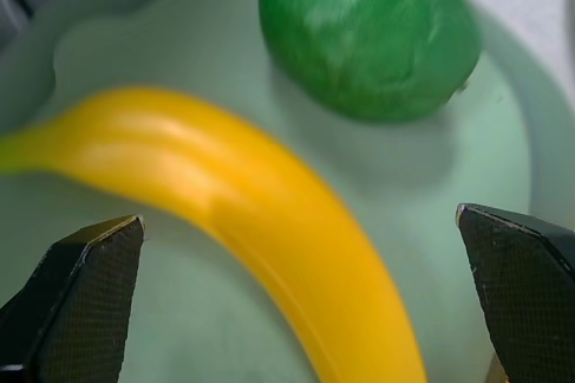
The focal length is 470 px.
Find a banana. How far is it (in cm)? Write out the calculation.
Position in the image: (167, 150)
Opposite edges: (72, 109), (425, 382)
Apparent span = sqrt((425 - 72)^2 + (382 - 109)^2) = 446 px
Real span ≈ 13.5 cm
Depth = focal length * real span / apparent span = 470 * 13.5 / 446 = 14.2 cm
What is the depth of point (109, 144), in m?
0.14
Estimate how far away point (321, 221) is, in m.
0.14
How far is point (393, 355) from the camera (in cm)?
13.7
